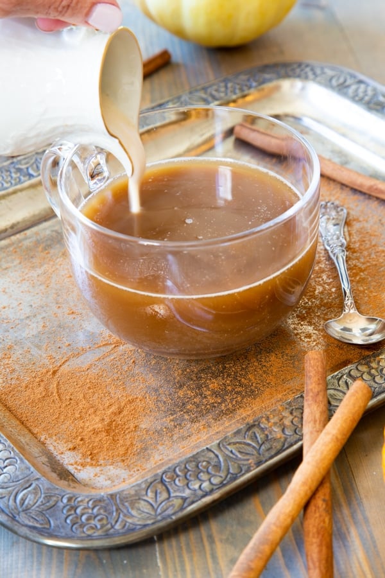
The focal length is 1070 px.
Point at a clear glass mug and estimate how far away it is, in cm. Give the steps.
Position in the image: (196, 268)
Edges: (68, 251), (317, 222)
Apparent span = sqrt((317 - 68)^2 + (251 - 222)^2) = 251 px
Physical span: about 9.4 cm
Depth = focal length * physical span / apparent span = 1070 * 9.4 / 251 = 40.1 cm
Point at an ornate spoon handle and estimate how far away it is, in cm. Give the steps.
Position in the image: (336, 245)
Edges: (328, 201), (350, 311)
Apparent span = sqrt((350 - 328)^2 + (311 - 201)^2) = 112 px
Physical span: about 5.1 cm
Depth = focal length * physical span / apparent span = 1070 * 5.1 / 112 = 48.7 cm
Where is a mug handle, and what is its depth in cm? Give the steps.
Position in the image: (83, 162)
Edges: (41, 178), (121, 147)
Apparent span = sqrt((121 - 41)^2 + (178 - 147)^2) = 86 px
Physical span: about 3.5 cm
Depth = focal length * physical span / apparent span = 1070 * 3.5 / 86 = 43.5 cm
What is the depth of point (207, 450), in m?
0.385
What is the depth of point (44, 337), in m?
0.447
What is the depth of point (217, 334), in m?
0.403
